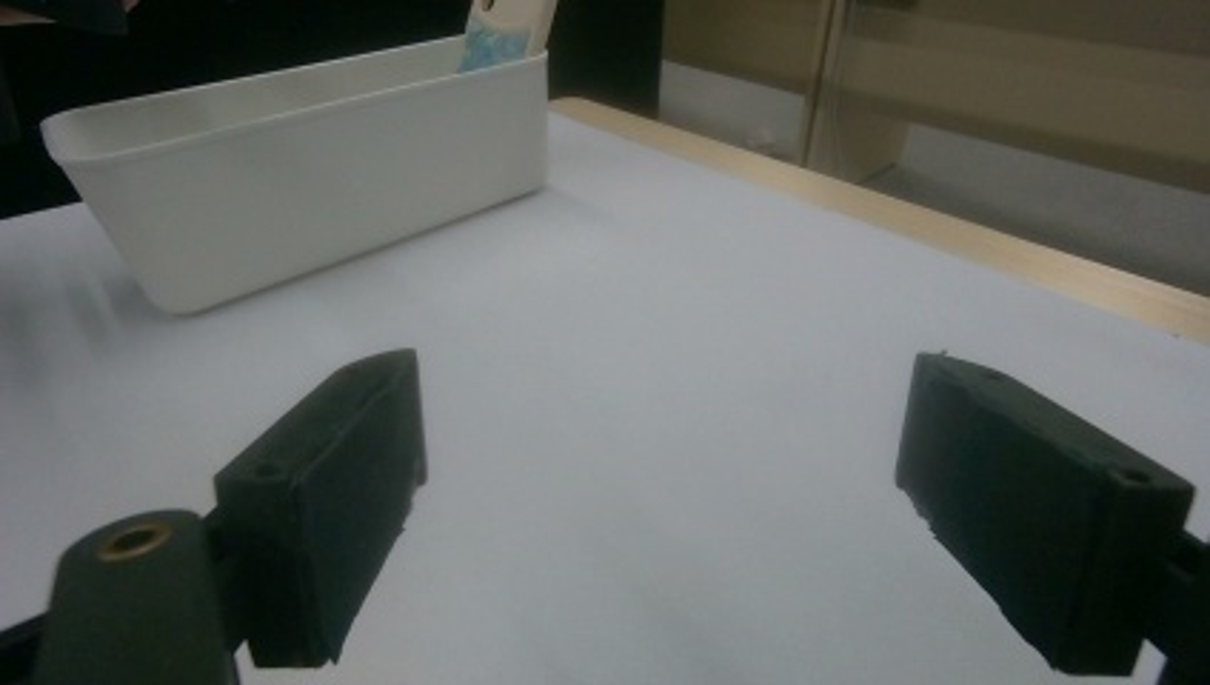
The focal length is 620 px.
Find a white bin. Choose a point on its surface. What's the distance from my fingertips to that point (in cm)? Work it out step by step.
Where the fingertips would meet: at (653, 377), depth ~ 11.2 cm
White bin: at (255, 178), depth ~ 32.5 cm
Forward = object depth - fingertip depth = 32.5 - 11.2 = 21.3 cm
Right of the fingertips ~ -19.3 cm
Down from the fingertips ~ -9.2 cm
Distance = sqrt(forward**2 + right**2 + down**2) = sqrt(21.3**2 + (-19.3)**2 + (-9.2)**2) = 30.2 cm
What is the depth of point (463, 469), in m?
0.253
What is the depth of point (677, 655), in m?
0.193
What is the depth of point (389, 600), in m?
0.209
